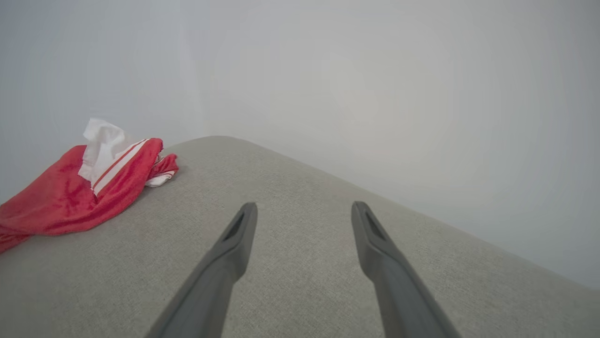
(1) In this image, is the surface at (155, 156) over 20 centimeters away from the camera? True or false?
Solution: true
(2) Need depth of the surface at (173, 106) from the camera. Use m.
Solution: approximately 0.894 meters
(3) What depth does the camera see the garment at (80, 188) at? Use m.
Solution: approximately 0.347 meters
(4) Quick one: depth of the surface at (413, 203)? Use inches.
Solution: approximately 20.0 inches
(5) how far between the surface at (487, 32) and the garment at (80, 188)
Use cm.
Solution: approximately 65.9 centimeters
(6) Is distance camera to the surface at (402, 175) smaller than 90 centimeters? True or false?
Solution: true
